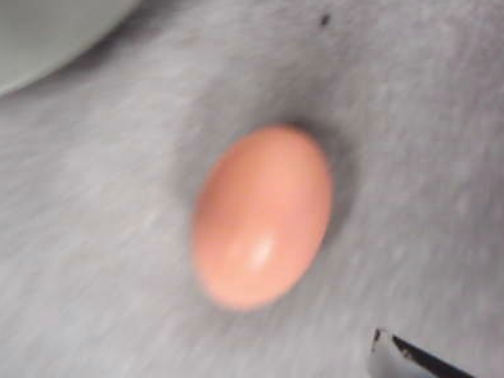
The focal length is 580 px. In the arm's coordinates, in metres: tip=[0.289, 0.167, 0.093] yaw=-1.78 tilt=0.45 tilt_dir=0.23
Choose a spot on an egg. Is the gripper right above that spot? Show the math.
Egg: pixel (264, 216)
Where the gripper would land: (214, 310)
Error right in the image: about 0.019 m
Error up in the image: about 0.033 m
Image right, in the arm's axes = (cos(yaw), sin(yaw)) = (cos(-1.78), sin(-1.78)) = (-0.208, -0.978)
Image up, in the arm's axes = (-sin(yaw), cos(yaw)) = (0.978, -0.208)
Move = error right * image right + error up * image up = 0.019 * (-0.208, -0.978) + 0.033 * (0.978, -0.208) = (0.028, -0.025) m
Target = tip + move = (0.289, 0.167) + (0.028, -0.025) = (0.317, 0.142) m
Length of the move = sqrt(0.028^2 + (-0.025)^2) = 0.038 m
Lined up (within 0.02 m)? 0.038 >= 0.02, so no
